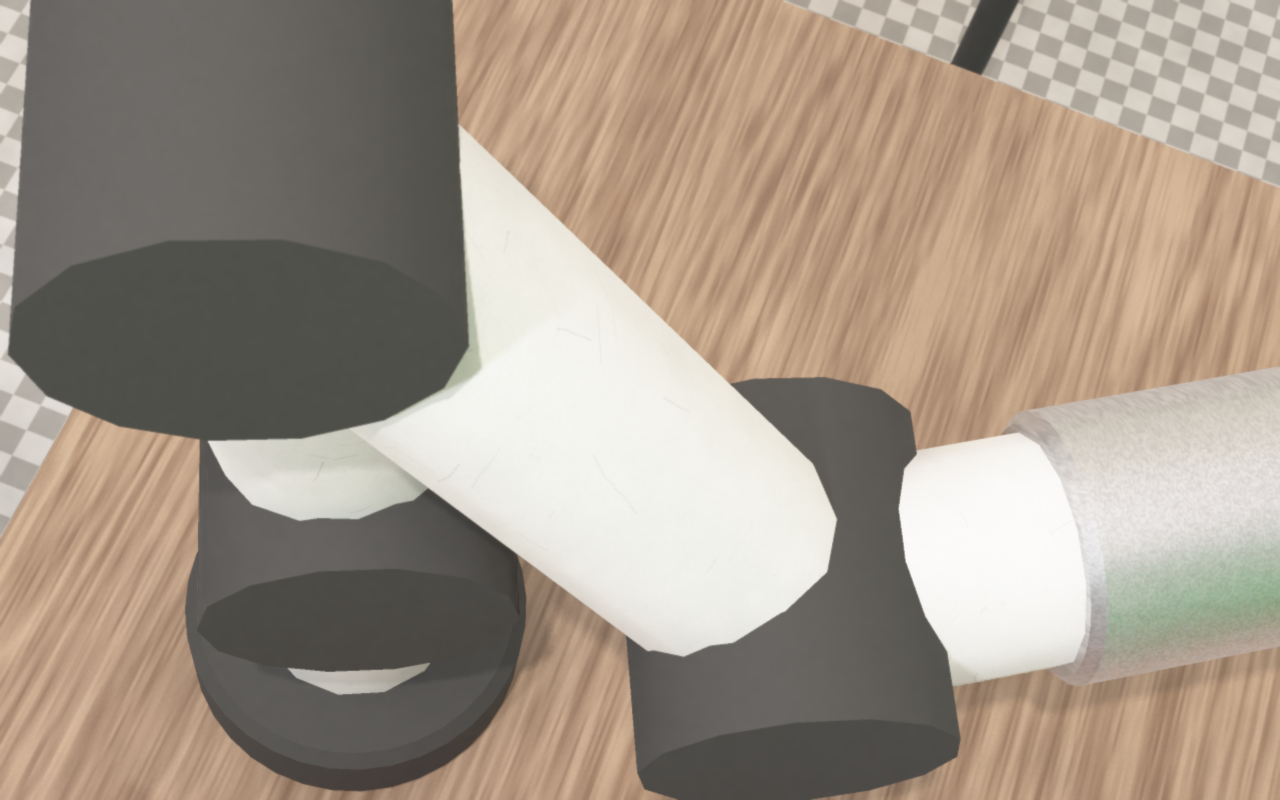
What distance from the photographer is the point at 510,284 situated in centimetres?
37.1

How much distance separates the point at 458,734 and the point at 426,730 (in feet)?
0.035

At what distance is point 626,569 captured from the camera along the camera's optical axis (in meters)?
0.423

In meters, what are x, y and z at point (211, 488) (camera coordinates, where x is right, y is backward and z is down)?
(-0.106, -0.475, 0.022)

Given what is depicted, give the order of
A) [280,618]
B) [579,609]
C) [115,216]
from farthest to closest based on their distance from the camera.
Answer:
1. [579,609]
2. [280,618]
3. [115,216]

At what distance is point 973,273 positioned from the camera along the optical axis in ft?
2.353

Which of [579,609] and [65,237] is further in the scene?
[579,609]

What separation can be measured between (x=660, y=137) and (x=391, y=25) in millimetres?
389

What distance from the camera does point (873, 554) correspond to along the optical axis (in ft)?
1.509

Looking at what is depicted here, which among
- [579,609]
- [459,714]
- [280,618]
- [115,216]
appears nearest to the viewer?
[115,216]

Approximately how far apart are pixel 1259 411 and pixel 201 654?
1.033 ft

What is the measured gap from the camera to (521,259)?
375 mm

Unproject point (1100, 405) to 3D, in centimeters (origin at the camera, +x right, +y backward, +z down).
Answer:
(11.9, -49.4, 0.1)

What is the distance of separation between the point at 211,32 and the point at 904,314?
0.419 m

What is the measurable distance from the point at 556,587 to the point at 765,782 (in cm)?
17.0

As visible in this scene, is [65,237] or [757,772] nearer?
[65,237]

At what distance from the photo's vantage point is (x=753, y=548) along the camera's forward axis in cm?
43.5

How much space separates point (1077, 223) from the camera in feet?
2.404

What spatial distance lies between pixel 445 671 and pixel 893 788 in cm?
15.4

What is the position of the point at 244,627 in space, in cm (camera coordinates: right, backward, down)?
(-9.9, -47.9, 5.7)

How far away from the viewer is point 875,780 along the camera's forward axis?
0.495 m

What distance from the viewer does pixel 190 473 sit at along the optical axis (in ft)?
2.111

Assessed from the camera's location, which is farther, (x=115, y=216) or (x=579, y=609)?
(x=579, y=609)
